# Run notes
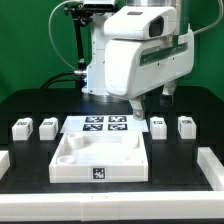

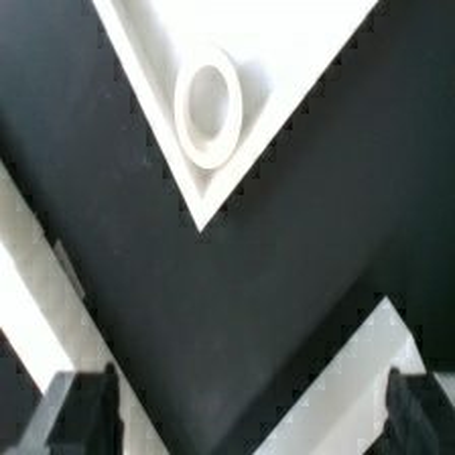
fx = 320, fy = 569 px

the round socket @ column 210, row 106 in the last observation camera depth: 19.7 cm
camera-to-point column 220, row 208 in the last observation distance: 20.8 cm
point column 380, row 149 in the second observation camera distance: 20.4 cm
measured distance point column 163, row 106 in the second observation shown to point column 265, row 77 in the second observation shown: 6.1 cm
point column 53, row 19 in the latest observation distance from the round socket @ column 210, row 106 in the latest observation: 9.4 cm
